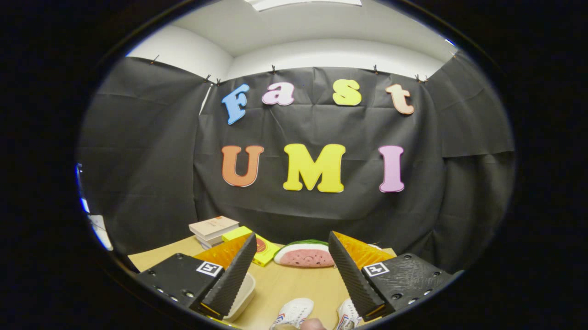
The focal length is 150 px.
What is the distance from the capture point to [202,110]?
100.8cm

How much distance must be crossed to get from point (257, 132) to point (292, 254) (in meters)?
0.855

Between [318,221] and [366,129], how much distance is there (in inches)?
27.24

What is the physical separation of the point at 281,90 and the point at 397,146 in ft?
2.991

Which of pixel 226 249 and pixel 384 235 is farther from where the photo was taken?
pixel 384 235

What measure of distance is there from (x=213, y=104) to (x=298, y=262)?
4.752 ft

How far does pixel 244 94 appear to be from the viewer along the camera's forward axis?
1.009 metres

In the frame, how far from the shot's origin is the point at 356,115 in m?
0.816

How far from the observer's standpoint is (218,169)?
0.976m

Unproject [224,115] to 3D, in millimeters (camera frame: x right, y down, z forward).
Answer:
(-604, -498, 1039)

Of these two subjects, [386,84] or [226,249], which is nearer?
[226,249]

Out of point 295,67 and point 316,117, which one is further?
point 295,67

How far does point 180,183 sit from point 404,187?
5.017ft

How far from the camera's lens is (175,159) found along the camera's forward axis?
0.815 metres

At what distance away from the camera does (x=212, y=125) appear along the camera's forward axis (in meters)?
1.014

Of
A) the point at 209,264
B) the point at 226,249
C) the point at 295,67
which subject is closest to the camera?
the point at 209,264

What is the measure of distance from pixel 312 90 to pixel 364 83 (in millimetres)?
389

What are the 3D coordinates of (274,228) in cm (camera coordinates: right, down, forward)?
(-14.6, 43.2, 85.0)

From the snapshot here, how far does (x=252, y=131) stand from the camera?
0.963 m

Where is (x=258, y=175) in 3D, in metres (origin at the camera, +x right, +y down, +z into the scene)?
(-0.253, 0.054, 0.915)

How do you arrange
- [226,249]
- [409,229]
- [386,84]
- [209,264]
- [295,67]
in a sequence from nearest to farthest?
[209,264]
[226,249]
[409,229]
[386,84]
[295,67]

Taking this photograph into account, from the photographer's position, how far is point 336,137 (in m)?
0.838

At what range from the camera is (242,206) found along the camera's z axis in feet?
2.976
